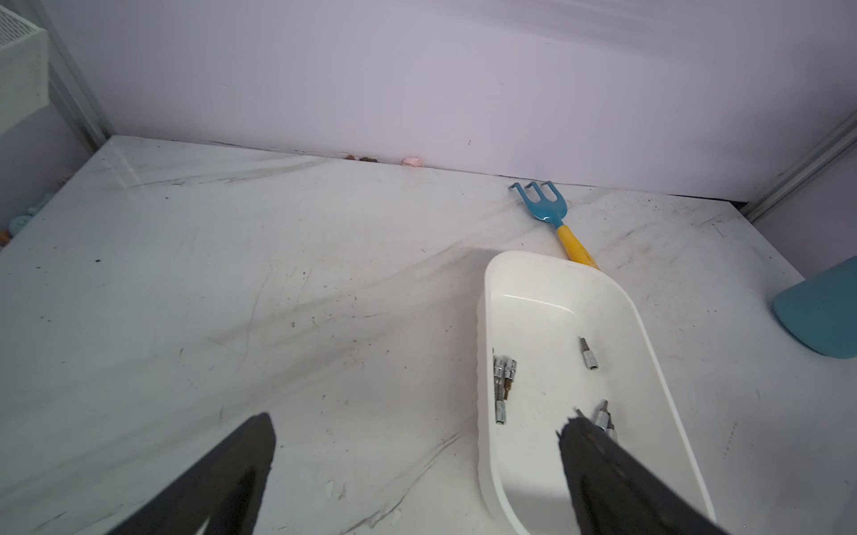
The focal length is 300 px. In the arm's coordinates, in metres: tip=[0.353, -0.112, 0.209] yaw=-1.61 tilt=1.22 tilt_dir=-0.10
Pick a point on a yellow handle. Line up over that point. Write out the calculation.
Yellow handle: at (576, 251)
Where the gripper would land: (380, 508)
Gap right in the picture ~ 0.247 m
Gap up in the picture ~ 0.269 m
Picture right, in the arm's axes = (cos(yaw), sin(yaw)) = (cos(-1.61), sin(-1.61)) = (-0.039, -0.999)
Picture up, in the arm's axes = (-sin(yaw), cos(yaw)) = (0.999, -0.039)
Move = gap right * picture right + gap up * picture up = 0.247 * (-0.039, -0.999) + 0.269 * (0.999, -0.039) = (0.259, -0.257) m
New position = tip + move = (0.353, -0.112) + (0.259, -0.257) = (0.612, -0.369) m
Length of the move = sqrt(0.259**2 + (-0.257)**2) = 0.365 m
Lined up before the move (within 0.02 m)? 0.365 >= 0.02, so no
